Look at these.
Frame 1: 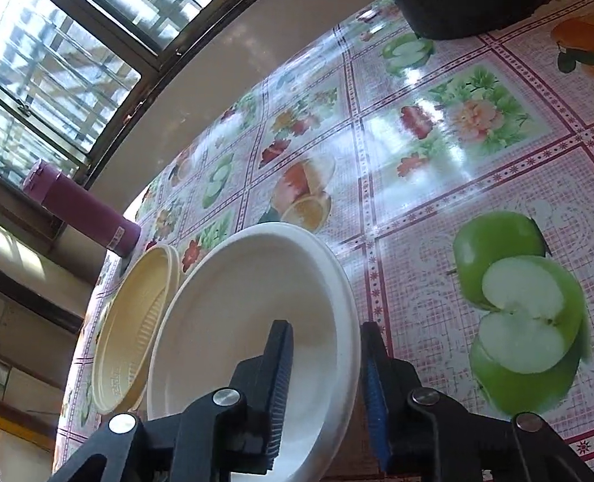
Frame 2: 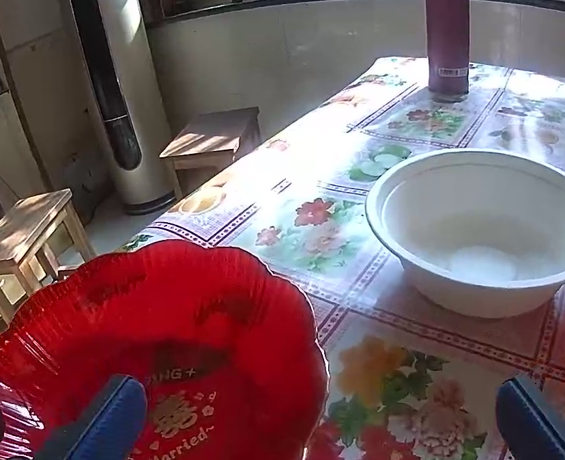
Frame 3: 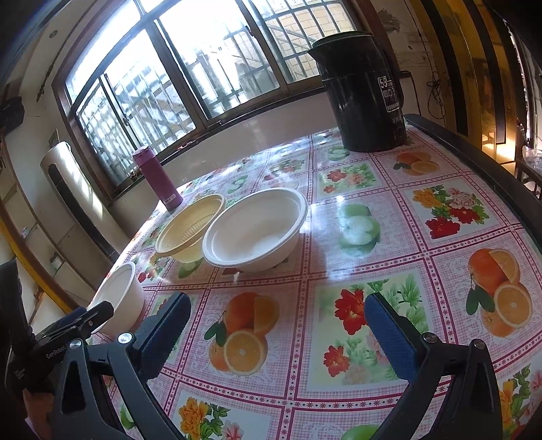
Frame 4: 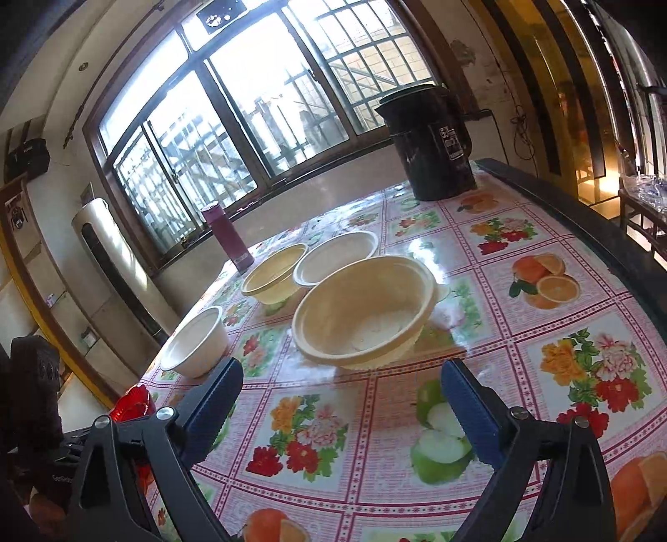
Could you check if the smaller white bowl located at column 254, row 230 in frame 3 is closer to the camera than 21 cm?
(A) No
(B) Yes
(A)
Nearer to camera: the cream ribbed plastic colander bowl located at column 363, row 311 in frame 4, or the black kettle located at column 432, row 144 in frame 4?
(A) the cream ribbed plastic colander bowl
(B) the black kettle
(A)
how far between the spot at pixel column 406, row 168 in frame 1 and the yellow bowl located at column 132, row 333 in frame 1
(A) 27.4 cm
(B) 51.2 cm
(A)
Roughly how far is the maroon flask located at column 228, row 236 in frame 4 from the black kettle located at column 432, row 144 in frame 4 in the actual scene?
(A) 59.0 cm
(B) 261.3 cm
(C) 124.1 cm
(A)
